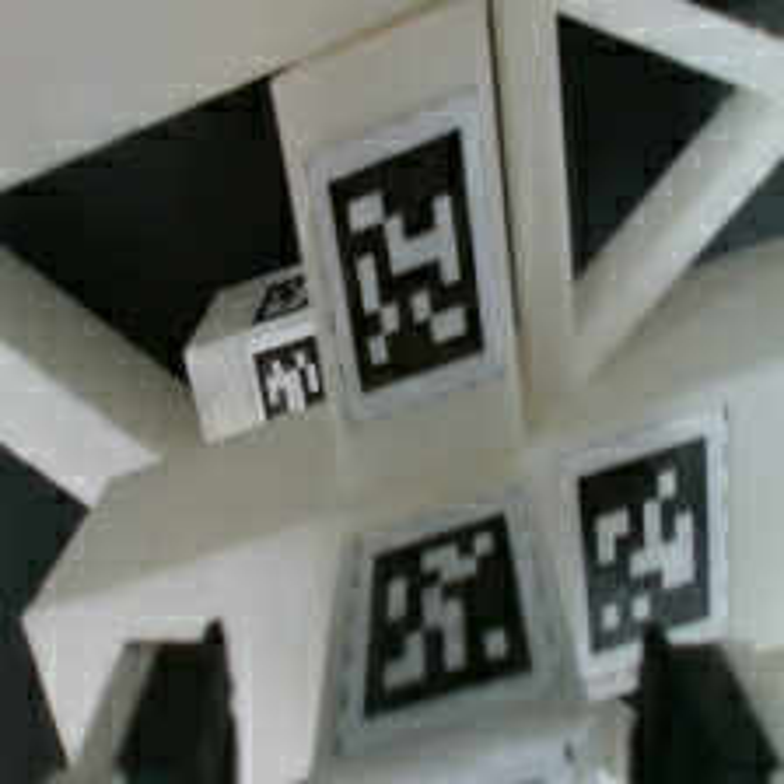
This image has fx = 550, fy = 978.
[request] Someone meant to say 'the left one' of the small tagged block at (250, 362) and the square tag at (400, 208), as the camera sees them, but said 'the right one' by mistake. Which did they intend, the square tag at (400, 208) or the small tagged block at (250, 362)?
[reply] the small tagged block
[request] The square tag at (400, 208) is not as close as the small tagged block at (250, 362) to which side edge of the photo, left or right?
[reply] left
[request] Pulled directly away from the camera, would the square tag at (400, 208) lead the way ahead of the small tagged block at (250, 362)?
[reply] no
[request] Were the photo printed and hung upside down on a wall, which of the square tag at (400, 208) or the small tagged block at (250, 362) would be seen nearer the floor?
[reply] the square tag
